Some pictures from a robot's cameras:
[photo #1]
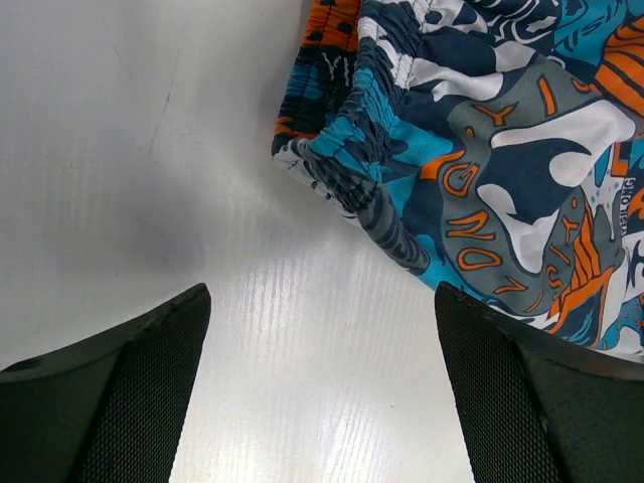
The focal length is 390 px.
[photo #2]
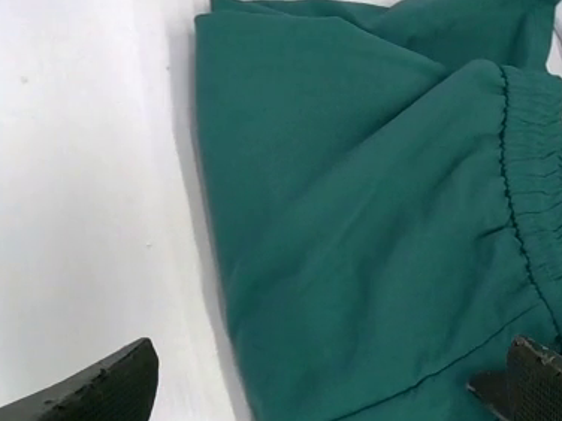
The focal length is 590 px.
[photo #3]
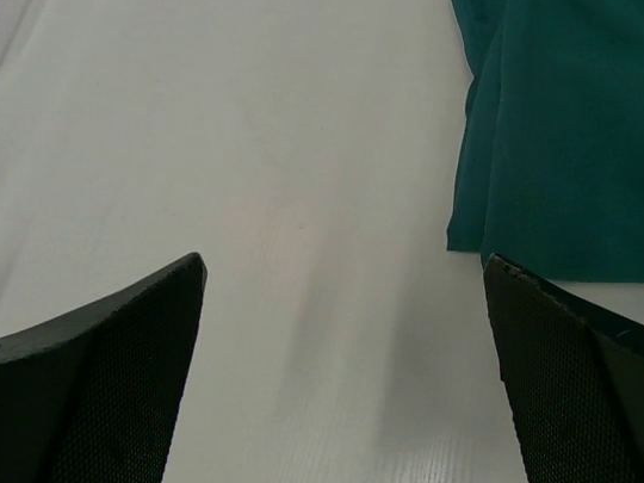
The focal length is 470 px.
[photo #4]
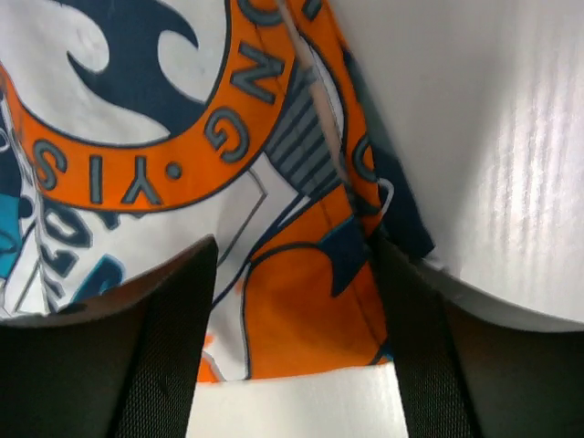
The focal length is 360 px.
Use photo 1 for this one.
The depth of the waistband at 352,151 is 4 inches.
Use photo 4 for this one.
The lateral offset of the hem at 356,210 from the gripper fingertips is 1 inch to the right.
